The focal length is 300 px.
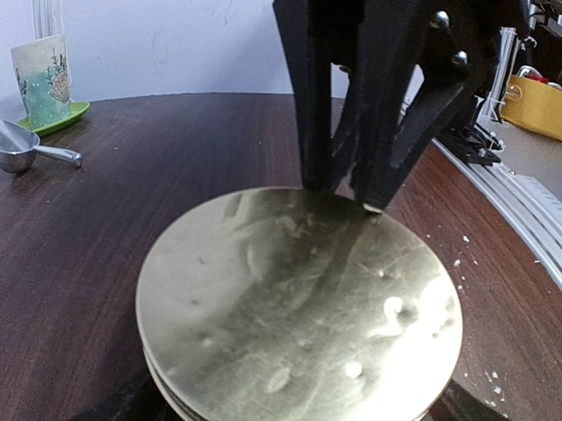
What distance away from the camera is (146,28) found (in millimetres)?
450

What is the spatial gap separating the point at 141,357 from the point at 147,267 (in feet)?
0.242

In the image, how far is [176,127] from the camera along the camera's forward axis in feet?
1.101

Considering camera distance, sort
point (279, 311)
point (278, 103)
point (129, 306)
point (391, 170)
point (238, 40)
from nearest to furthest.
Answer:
1. point (279, 311)
2. point (391, 170)
3. point (129, 306)
4. point (278, 103)
5. point (238, 40)

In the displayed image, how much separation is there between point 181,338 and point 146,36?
0.614 m

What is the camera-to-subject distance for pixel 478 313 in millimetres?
140

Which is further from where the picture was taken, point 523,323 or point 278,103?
point 278,103

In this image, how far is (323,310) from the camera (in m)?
0.062

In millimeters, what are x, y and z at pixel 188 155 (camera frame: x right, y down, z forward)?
(-97, -62, 271)

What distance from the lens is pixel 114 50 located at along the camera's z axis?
46.5 centimetres

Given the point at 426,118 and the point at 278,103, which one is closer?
the point at 426,118

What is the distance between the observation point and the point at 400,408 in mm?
44

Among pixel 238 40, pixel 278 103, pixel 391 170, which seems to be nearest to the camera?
pixel 391 170

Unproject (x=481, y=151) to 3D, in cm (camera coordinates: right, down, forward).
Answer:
(24.6, -8.7, 31.5)

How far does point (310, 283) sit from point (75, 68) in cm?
71.0

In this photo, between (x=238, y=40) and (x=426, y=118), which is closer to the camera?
(x=426, y=118)

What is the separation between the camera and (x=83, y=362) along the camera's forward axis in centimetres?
10.2

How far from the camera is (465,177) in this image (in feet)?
0.922

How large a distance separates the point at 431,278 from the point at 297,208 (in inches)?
1.76

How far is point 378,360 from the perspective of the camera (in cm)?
5.1

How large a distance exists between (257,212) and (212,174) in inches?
6.65

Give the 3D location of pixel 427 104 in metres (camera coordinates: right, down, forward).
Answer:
(0.051, -0.042, 0.095)

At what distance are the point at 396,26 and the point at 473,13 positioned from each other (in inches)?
1.65
